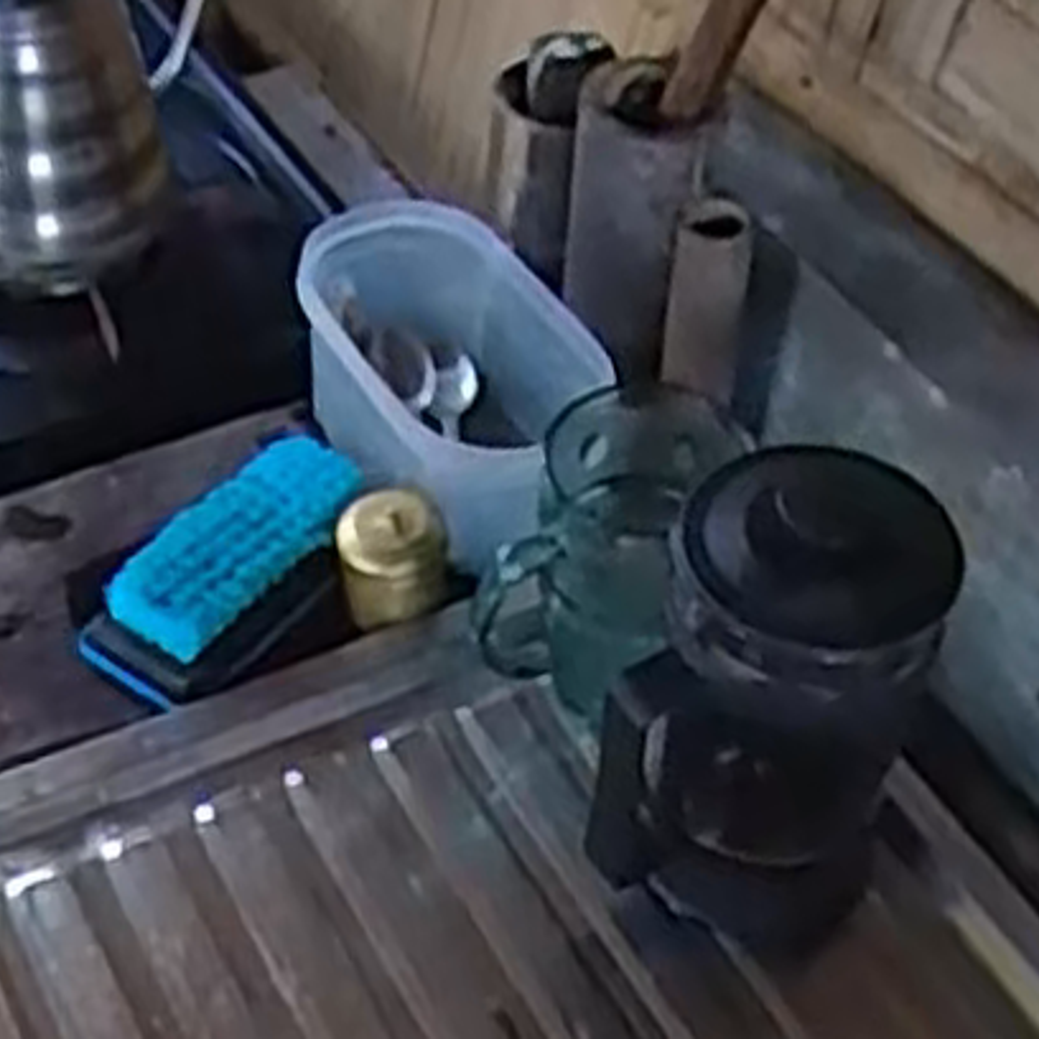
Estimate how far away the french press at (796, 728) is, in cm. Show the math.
Endpoints: (846, 448), (697, 920)
True size ≈ 16.8 cm
Apparent size = √((846 − 697)² + (920 − 448)²) = 495 px
Focal length ≈ 1880 px
Depth = focal length × true size ÷ apparent size = 1880 × 16.8 ÷ 495 = 63.8 cm
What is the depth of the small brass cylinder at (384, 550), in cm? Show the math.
Endpoints: (390, 487), (390, 625)
True size ≈ 5.7 cm
Apparent size = 625 − 487 = 138 px
Depth = focal length × true size ÷ apparent size = 1880 × 5.7 ÷ 138 = 77.7 cm
